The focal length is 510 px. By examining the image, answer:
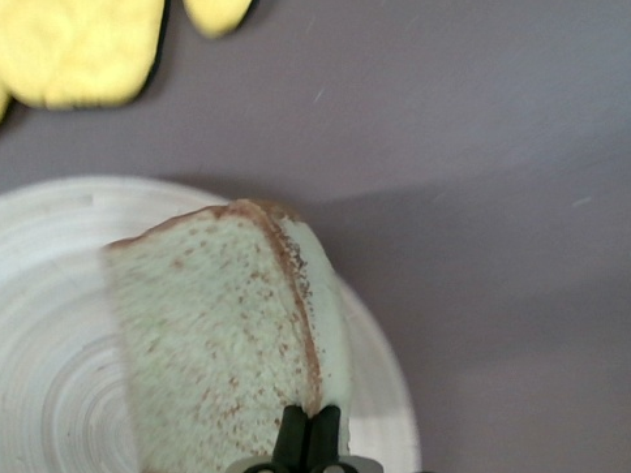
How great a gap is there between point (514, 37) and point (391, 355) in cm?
18.3

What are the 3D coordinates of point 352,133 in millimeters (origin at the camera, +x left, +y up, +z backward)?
(-20, 56, -274)

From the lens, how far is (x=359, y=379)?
25.7 cm

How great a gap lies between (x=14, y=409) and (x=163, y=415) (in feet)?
0.454

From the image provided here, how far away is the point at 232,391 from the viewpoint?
0.184 meters

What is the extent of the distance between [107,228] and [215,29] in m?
0.117

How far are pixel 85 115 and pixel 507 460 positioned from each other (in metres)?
0.309

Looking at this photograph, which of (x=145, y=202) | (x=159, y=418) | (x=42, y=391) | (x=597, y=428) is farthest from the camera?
(x=42, y=391)

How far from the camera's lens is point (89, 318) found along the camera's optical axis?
0.939ft

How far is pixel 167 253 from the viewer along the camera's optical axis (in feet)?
0.655

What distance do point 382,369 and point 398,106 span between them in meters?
0.139

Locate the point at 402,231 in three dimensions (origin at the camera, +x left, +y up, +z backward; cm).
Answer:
(-4.8, 0.3, -27.5)

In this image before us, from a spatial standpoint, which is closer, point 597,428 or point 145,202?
point 145,202

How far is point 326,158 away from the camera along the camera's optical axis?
277 mm

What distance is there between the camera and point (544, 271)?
268 millimetres

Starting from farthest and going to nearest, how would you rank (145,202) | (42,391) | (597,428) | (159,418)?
(42,391) > (597,428) > (145,202) > (159,418)

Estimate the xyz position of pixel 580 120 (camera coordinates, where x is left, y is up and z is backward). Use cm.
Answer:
(-14.0, 6.2, -25.9)

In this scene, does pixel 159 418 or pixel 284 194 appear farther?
pixel 284 194

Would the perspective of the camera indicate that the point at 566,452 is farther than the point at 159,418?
Yes

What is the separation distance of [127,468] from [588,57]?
34.5 cm

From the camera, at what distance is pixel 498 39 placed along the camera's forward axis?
0.857 feet

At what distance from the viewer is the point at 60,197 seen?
10.02 inches

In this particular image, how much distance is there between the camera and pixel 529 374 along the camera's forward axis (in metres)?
0.273
